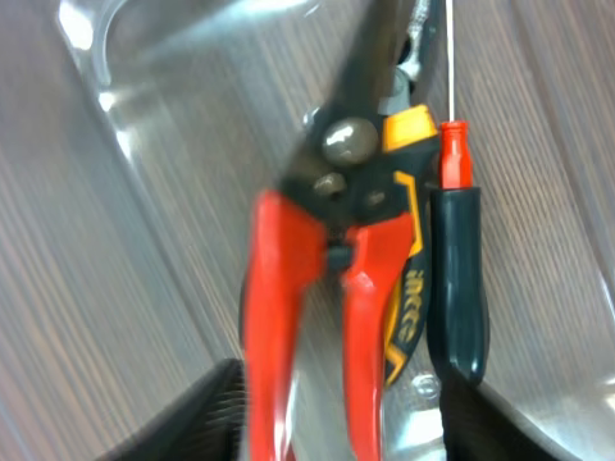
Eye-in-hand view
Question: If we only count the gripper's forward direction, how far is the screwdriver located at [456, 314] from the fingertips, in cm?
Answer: I'd say 4.5 cm.

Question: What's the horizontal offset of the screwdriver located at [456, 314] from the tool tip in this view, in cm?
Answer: From here, 3.8 cm to the right.

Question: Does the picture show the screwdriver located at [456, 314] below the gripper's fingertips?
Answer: No.

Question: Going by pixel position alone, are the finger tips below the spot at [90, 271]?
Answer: Yes.

